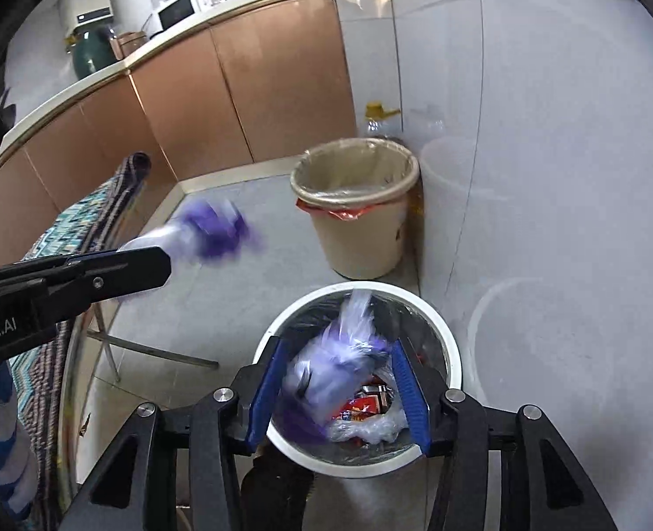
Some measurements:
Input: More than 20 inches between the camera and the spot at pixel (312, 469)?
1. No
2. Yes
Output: 1
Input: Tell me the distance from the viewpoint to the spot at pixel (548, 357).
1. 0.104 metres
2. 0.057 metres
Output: 1
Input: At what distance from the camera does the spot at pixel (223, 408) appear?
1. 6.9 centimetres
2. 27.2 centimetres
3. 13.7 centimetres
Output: 1
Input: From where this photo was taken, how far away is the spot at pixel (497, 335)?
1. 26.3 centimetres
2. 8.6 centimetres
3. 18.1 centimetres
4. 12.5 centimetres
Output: 3
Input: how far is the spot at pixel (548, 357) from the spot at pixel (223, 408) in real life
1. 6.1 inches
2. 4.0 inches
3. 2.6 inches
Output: 1
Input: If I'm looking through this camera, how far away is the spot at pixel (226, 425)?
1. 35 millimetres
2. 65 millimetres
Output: 2
